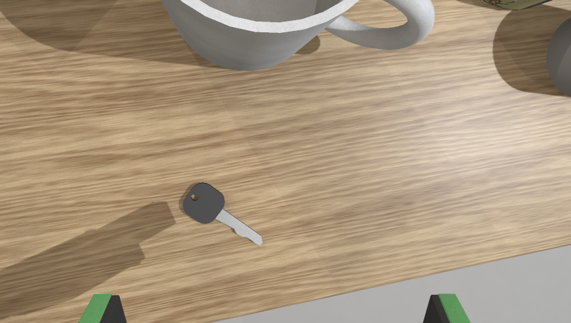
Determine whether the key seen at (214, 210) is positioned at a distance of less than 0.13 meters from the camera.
no

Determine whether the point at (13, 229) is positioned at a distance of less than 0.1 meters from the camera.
no

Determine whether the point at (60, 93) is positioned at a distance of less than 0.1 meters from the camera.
no

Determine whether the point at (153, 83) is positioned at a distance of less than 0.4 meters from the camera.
yes

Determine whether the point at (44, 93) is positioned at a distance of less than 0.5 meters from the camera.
yes

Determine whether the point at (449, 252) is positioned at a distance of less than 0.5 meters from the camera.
yes

